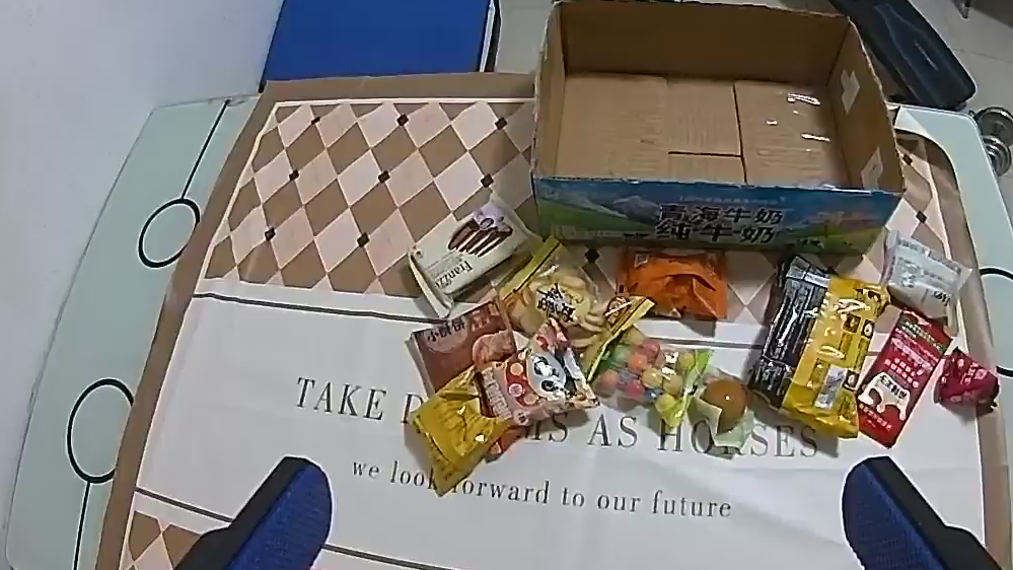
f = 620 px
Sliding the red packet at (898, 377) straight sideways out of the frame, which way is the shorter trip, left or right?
Right.

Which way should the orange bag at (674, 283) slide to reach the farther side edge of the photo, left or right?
Left.

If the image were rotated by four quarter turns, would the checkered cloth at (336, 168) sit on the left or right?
Left.

